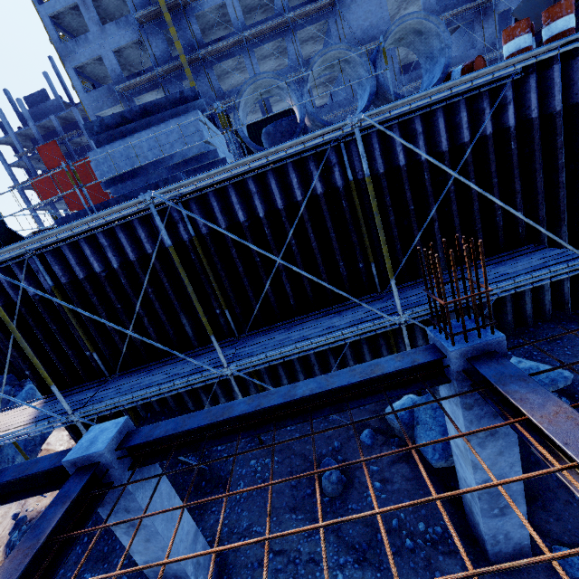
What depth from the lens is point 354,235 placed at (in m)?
7.25

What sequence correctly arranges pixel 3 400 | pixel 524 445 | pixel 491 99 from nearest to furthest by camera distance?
pixel 524 445
pixel 491 99
pixel 3 400

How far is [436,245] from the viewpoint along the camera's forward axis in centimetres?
735

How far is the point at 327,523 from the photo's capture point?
2.26 meters

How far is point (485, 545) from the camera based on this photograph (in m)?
4.32

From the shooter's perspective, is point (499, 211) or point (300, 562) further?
point (499, 211)

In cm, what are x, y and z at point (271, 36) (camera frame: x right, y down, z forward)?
(-156, -2231, 2555)

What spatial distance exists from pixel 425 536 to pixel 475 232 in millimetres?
6516

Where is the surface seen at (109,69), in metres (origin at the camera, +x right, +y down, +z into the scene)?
(-16.37, -19.97, 26.25)

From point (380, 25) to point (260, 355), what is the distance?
32.1 metres

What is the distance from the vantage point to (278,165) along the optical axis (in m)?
6.62

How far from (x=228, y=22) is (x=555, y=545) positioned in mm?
39839

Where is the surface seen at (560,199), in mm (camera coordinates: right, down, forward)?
(6548, -2175, 6996)

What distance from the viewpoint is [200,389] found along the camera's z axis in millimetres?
8625

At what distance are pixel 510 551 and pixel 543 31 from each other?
10658 mm

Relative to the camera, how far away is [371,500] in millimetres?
5355

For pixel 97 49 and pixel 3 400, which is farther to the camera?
pixel 97 49

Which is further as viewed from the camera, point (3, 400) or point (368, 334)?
point (3, 400)

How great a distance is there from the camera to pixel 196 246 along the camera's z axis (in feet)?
23.6

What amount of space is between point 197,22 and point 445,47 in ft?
100

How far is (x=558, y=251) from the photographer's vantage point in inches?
256

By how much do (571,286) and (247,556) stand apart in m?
10.1

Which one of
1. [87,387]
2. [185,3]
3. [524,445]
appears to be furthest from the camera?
[185,3]
